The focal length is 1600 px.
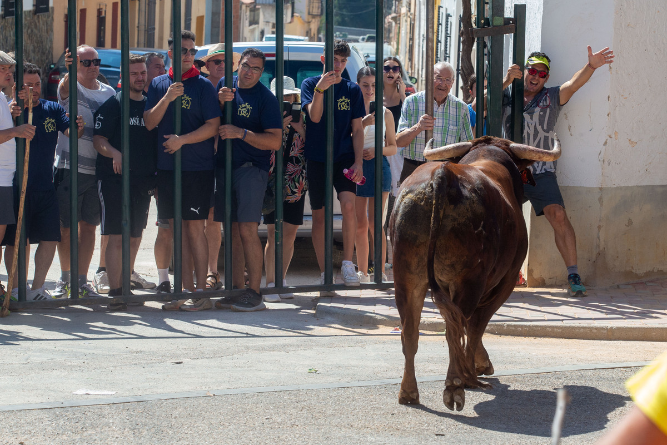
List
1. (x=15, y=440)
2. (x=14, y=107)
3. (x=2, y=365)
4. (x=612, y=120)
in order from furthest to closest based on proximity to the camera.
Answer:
1. (x=612, y=120)
2. (x=14, y=107)
3. (x=2, y=365)
4. (x=15, y=440)

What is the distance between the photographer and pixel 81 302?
12992 mm

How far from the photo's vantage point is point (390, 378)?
10.0 m

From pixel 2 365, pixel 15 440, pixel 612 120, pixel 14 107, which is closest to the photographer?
pixel 15 440

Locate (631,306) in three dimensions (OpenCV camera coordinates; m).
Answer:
(2.61, 0.73, 14.02)

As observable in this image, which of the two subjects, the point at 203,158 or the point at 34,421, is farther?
the point at 203,158

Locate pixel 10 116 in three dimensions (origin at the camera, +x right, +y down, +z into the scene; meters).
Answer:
(-2.62, -0.86, 12.97)

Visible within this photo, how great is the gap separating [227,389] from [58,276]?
8218mm

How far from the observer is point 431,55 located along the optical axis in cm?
1345

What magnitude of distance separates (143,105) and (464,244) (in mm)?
6546

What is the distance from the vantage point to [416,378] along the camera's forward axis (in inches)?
390

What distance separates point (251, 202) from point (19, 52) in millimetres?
2415

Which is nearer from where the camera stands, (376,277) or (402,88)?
(376,277)

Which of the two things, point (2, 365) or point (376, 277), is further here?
point (376, 277)

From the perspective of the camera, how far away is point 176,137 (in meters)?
13.1

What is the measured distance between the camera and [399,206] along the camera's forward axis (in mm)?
8820

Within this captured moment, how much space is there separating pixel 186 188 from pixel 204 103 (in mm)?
800

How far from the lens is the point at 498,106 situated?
1487 centimetres

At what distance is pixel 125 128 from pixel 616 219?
205 inches

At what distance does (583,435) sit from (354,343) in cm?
408

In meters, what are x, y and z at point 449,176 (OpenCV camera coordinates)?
(0.62, -0.25, 8.52)

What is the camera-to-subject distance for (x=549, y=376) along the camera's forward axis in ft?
33.4

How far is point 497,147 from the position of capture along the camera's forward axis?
10.6m
